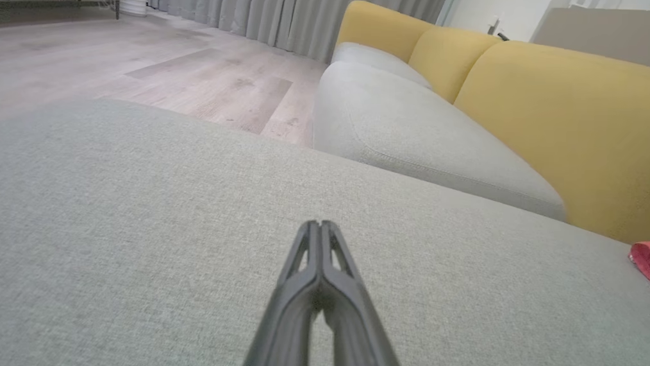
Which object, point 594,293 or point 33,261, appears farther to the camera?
point 594,293

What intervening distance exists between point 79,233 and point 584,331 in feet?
1.269

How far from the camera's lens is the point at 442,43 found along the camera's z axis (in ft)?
6.527

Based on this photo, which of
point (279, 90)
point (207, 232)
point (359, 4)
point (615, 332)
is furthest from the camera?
point (359, 4)

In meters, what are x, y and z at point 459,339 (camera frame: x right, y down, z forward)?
(0.091, 0.106, 0.204)

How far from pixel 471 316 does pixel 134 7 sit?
3.354 metres

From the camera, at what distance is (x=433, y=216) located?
0.341 meters

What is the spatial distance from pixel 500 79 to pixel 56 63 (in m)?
1.879

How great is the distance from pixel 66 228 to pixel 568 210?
94.3 cm

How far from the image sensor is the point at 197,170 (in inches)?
11.42

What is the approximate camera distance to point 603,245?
44.1 centimetres

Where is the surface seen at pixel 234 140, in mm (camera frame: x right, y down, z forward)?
(-110, -51, 381)

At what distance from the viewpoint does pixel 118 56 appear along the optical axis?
1.657 m

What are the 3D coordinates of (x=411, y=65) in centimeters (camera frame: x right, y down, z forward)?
(66.7, -90.4, 247.5)

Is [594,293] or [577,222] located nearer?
[594,293]

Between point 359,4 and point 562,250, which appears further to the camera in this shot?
point 359,4

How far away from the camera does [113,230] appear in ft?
0.662

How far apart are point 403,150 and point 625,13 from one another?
3.880 feet

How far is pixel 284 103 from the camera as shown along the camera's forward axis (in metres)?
1.798

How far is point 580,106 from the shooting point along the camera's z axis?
2.724 ft

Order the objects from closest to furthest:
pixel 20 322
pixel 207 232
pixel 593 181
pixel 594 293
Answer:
pixel 20 322 → pixel 207 232 → pixel 594 293 → pixel 593 181

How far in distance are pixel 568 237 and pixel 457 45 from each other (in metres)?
1.609

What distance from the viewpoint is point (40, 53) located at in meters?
1.386
